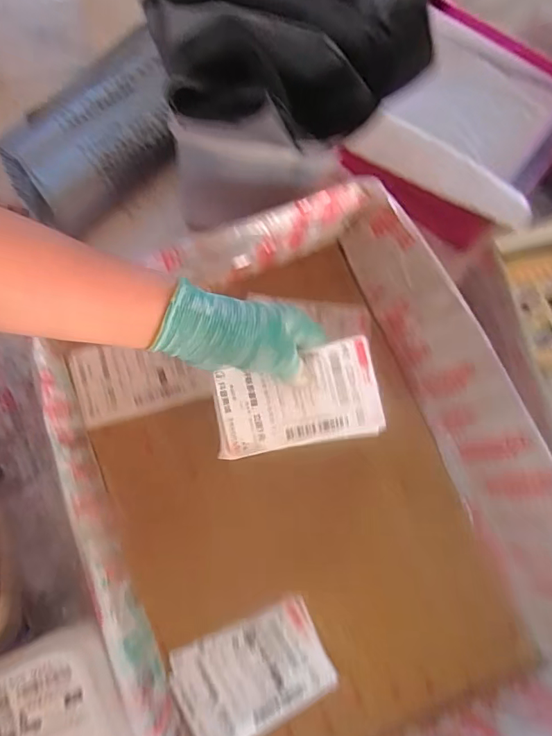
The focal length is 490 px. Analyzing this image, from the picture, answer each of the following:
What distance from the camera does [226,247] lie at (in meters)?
0.445

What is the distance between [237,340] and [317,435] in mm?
121

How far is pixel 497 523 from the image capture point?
47.3cm

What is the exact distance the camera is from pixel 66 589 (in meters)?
0.441

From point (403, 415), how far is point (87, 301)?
34.7cm

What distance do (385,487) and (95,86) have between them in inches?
21.60

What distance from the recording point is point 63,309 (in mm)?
300

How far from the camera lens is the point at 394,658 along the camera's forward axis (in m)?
0.472

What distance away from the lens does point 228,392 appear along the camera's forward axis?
40.7cm

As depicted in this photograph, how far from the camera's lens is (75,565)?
448mm

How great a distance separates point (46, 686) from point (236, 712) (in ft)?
0.535

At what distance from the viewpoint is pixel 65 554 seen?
0.450 meters

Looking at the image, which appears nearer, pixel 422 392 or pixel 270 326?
pixel 270 326

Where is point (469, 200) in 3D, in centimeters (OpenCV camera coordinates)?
(18.3, -16.3, 50.1)

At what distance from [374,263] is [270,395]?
19.5 cm

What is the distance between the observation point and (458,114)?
58.2 centimetres

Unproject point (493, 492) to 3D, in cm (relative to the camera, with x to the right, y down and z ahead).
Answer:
(19.1, 11.1, 47.1)

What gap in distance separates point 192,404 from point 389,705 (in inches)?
12.75

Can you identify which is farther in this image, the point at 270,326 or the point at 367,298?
the point at 367,298

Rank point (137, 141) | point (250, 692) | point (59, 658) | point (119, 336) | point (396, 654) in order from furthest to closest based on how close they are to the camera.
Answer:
point (137, 141)
point (396, 654)
point (250, 692)
point (59, 658)
point (119, 336)

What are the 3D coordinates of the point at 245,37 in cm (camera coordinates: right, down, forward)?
(-2.2, -21.8, 31.9)

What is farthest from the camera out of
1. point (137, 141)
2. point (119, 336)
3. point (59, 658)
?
point (137, 141)

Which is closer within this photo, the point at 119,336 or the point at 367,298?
the point at 119,336
